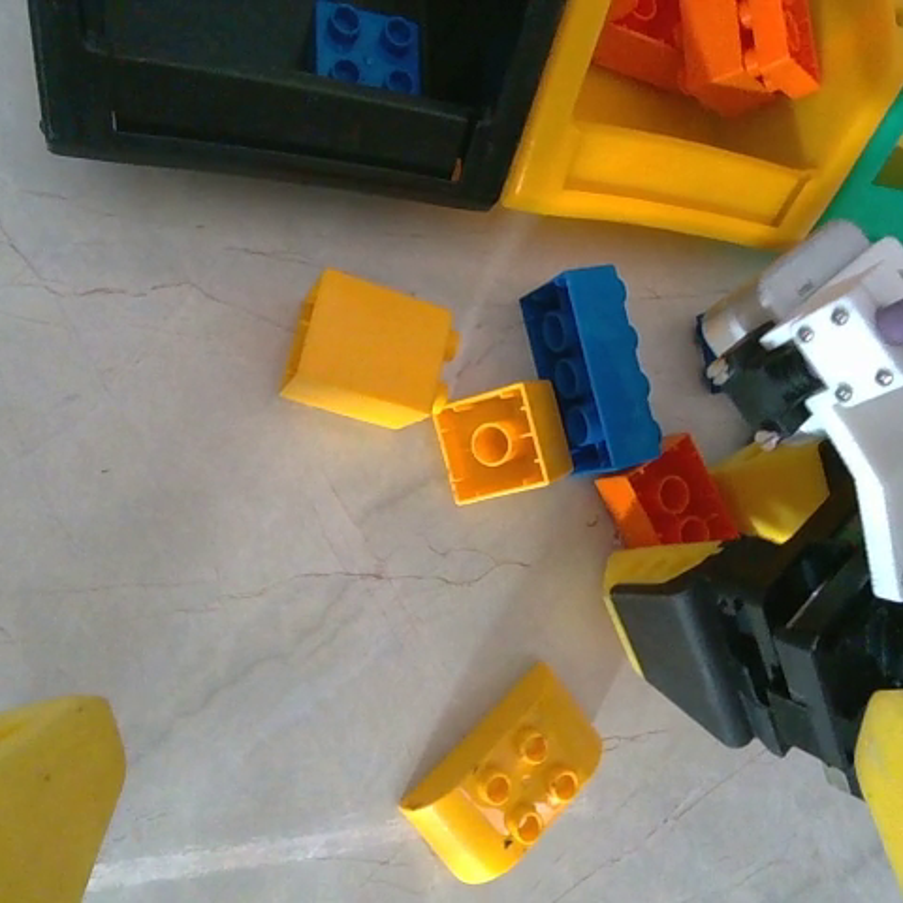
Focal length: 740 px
<question>After a 180-degree roll of the camera about its lens axis, is the large yellow brick @ (367, 348) pictured to the left or right of the sloped yellow brick @ (505, 774)?</question>
<answer>right</answer>
<question>If a vertical line is drawn on the image halfway between the large yellow brick @ (367, 348) and the blue brick @ (591, 369), is the blue brick @ (591, 369) to its left or right?</question>
<answer>right</answer>
<question>With y measured downward from the top of the image, whose center has the lower y number, the large yellow brick @ (367, 348) or the sloped yellow brick @ (505, 774)?</question>
<answer>the large yellow brick</answer>
<question>Suppose the blue brick @ (591, 369) gets nudged to the right in the picture; would it end up more centred?</question>
<answer>no</answer>
